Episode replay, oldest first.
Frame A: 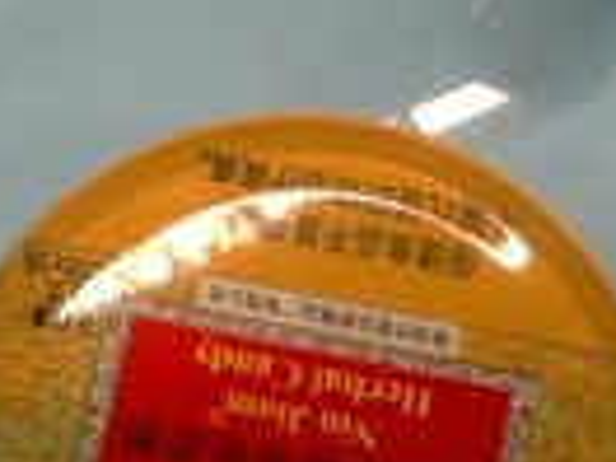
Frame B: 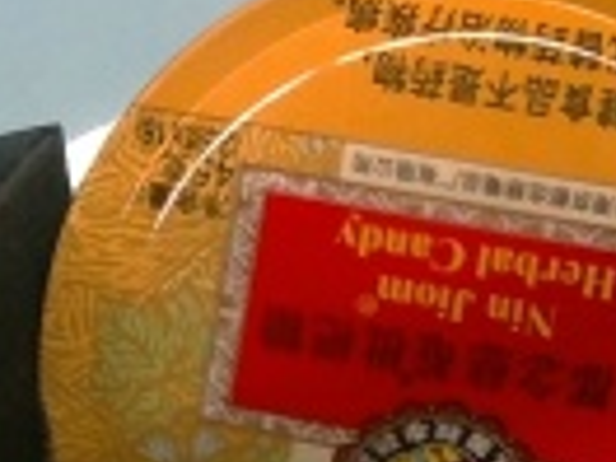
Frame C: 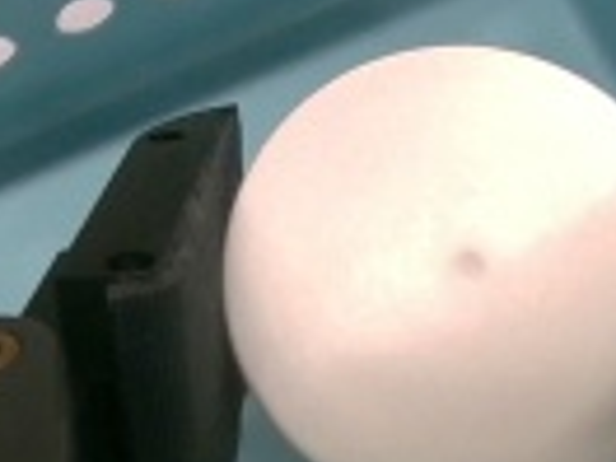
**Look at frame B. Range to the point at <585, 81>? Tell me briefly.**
7.3 cm from the camera.

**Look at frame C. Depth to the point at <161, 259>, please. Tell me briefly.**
Close to 7.6 cm.

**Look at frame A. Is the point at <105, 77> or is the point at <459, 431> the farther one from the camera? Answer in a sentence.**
The more distant is the point at <105, 77>.

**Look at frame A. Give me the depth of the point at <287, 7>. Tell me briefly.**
12.7 cm.

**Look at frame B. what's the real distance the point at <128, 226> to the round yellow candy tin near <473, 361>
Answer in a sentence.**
My estimate is 2.8 cm.

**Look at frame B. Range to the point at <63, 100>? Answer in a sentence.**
It's roughly 11.6 cm from the lens.

